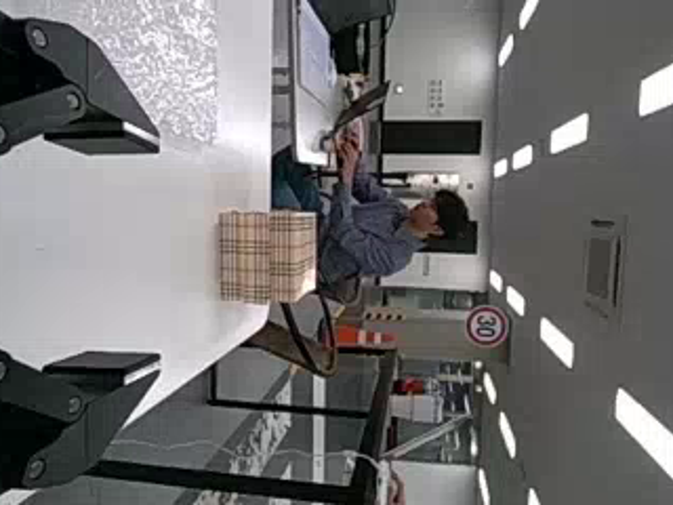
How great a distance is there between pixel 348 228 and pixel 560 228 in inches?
158.09

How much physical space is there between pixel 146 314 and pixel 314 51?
1153 mm

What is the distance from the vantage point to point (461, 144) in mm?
8334

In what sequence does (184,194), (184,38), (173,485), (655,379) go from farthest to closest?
1. (655,379)
2. (173,485)
3. (184,194)
4. (184,38)

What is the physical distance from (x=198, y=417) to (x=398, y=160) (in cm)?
704.8

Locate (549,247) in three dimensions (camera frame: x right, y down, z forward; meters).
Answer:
(2.596, -0.064, 5.445)

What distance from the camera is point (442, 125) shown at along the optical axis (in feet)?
27.308

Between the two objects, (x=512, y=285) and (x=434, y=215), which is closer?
(x=434, y=215)

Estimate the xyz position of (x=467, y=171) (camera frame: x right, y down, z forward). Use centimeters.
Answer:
(244.6, -150.8, 839.9)

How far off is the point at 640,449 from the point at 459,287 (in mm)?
5563

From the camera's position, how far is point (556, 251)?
17.114ft

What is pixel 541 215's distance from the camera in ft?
18.969

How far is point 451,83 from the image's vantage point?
321.54 inches

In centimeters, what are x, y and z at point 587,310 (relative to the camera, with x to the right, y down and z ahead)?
(241.4, 55.6, 428.1)

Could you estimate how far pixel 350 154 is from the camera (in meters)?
1.830

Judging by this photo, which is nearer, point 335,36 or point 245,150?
point 245,150

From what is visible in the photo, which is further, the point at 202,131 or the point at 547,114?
the point at 547,114

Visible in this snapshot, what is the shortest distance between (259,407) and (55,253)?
2.167 meters

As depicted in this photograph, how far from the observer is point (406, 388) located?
1876 millimetres

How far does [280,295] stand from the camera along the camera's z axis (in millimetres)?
524

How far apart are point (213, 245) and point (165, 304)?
0.110 metres

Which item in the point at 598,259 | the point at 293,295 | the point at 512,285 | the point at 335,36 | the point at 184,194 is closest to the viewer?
the point at 184,194

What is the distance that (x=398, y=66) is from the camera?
8242mm
